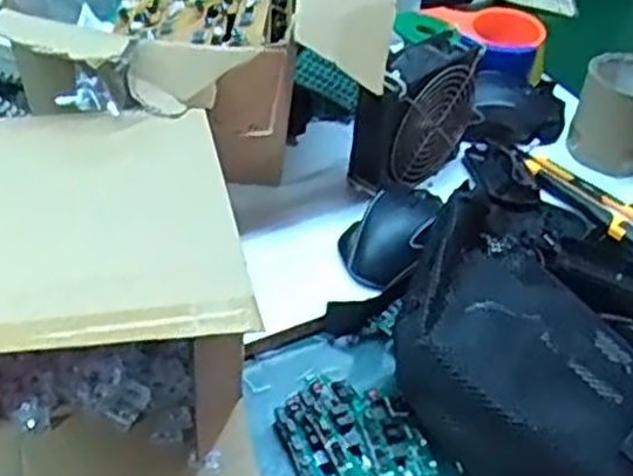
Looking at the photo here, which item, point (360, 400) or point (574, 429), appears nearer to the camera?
point (574, 429)

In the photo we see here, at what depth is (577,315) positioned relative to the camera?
582 mm

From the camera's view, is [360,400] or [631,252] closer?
[360,400]

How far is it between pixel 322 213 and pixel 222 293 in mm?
279

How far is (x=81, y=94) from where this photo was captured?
555 millimetres

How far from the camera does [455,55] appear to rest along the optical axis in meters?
0.71

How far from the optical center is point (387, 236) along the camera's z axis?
0.66 metres

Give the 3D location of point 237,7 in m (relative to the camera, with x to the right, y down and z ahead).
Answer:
(-0.063, -0.183, 0.665)

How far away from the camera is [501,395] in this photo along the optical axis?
522 millimetres

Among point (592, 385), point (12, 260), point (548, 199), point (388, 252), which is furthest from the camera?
point (548, 199)

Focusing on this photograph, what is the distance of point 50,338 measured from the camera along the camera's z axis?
40.8 cm

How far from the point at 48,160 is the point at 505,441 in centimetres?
34.6

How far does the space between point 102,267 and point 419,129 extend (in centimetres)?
32.3

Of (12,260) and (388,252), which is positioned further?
(388,252)

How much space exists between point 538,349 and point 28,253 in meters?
0.33

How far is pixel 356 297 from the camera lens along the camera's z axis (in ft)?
2.08

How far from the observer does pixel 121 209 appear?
1.724 ft

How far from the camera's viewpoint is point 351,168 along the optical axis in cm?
73.8

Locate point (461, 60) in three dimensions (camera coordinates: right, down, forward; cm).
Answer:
(12.3, -15.0, 70.3)

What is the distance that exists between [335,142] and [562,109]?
26.3 cm

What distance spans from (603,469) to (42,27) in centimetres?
46.3

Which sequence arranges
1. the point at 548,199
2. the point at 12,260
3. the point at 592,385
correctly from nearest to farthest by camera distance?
the point at 12,260, the point at 592,385, the point at 548,199

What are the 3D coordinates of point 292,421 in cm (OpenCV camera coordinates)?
(-1.6, 12.2, 55.4)
